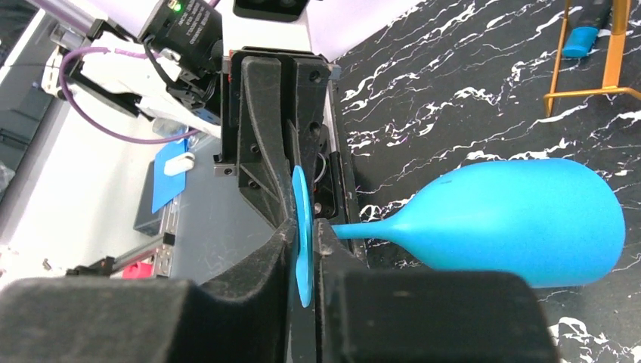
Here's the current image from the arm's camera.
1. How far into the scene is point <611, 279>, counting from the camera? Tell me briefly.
Roughly 305 millimetres.
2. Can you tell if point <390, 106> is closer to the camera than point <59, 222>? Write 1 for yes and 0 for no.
1
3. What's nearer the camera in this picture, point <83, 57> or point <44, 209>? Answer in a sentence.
The closer one is point <83, 57>.
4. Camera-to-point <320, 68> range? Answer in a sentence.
It's roughly 205 millimetres from the lens.
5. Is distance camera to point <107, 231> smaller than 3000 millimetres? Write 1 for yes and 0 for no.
1
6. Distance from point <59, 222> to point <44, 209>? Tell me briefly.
105 millimetres or so.
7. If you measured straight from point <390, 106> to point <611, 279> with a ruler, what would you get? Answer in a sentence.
I get 371 millimetres.
